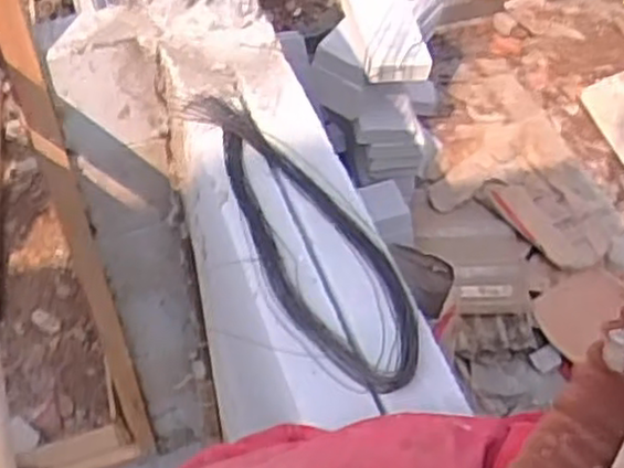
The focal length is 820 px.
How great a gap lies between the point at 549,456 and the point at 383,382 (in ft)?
1.099

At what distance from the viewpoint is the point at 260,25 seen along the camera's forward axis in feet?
3.658

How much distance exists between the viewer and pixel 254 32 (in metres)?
1.113

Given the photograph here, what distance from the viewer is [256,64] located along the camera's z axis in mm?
1084

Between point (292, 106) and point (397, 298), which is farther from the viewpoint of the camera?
point (292, 106)

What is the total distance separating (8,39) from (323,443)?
66.7cm

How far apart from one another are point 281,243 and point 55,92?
472 millimetres

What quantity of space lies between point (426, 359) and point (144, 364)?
112.9cm

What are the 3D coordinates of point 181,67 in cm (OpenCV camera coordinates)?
(-17.1, -21.7, 107.1)

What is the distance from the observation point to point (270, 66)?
1082 mm

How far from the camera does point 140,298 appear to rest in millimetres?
1607

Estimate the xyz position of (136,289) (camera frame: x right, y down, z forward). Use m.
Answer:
(-0.341, 0.108, 1.584)

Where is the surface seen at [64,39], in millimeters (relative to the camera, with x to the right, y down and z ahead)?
(-334, -263, 1102)

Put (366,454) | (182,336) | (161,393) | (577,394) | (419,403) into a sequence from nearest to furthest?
(577,394), (366,454), (419,403), (182,336), (161,393)

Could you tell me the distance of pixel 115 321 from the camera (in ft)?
5.324

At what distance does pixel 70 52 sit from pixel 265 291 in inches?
19.38

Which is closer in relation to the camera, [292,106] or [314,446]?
[314,446]

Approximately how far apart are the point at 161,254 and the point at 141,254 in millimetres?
39

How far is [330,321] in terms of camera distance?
0.817 metres

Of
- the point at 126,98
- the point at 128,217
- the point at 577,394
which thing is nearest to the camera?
the point at 577,394

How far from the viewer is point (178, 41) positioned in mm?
1124

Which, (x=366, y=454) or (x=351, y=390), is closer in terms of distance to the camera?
(x=366, y=454)

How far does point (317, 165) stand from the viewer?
3.162 ft
